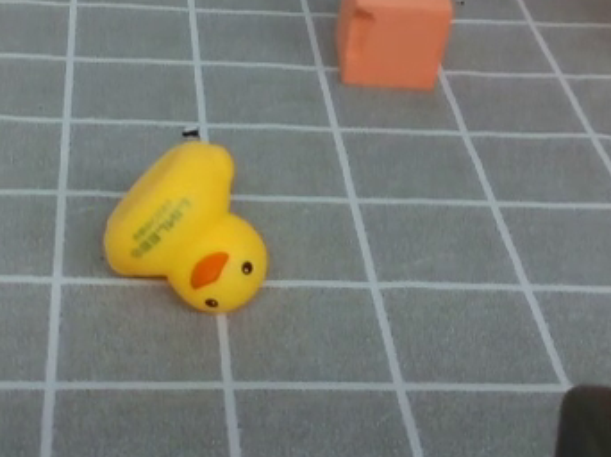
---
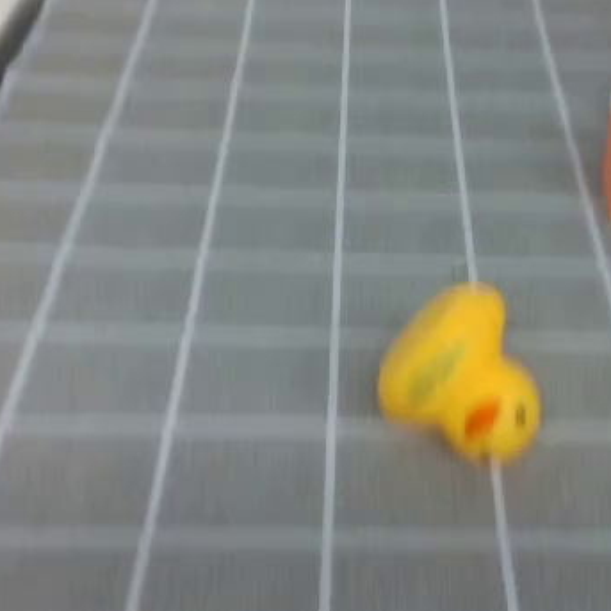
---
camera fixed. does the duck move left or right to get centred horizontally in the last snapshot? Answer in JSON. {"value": "left"}
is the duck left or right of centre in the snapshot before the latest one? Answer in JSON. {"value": "left"}
